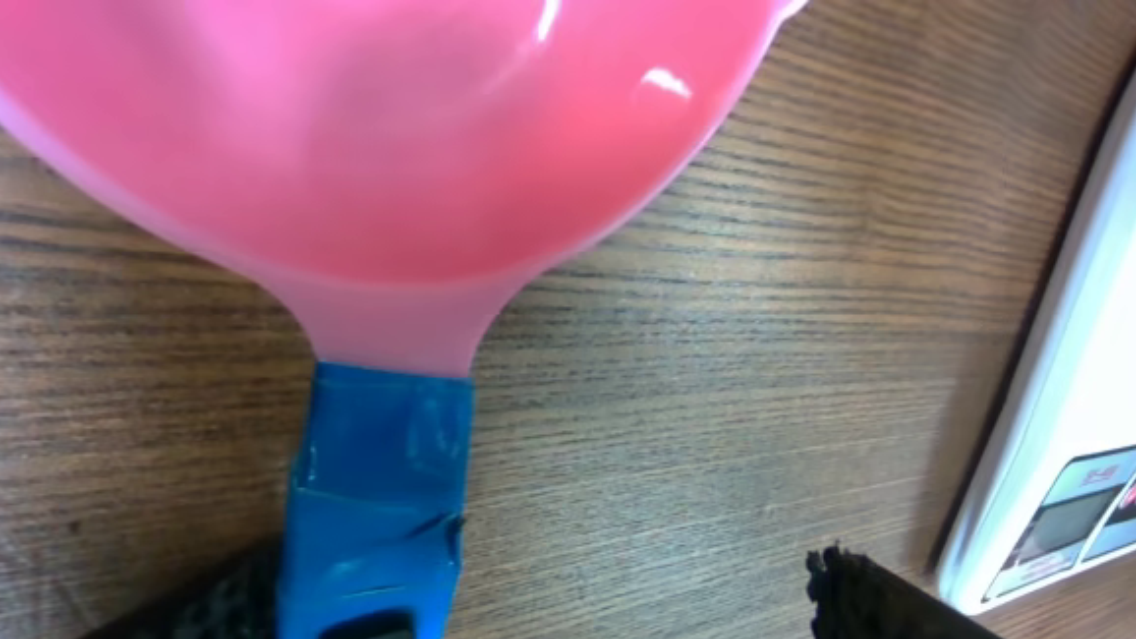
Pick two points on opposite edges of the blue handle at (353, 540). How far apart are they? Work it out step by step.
Physical size ≈ 2.0 cm
Endpoints: (285, 533), (459, 551)
Size in the image = √((459 − 285)² + (551 − 533)²) = 175 px
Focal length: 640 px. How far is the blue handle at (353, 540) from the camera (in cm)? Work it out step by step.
Distance from the camera = focal length × physical size ÷ size in the image = 640 × 2.0 ÷ 175 = 7.3 cm
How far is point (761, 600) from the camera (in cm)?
16.8
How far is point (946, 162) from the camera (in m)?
0.15
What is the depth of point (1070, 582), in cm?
29.1
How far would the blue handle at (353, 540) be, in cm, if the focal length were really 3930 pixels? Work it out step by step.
Distance from the camera = focal length × physical size ÷ size in the image = 3930 × 2.0 ÷ 175 = 44.9 cm
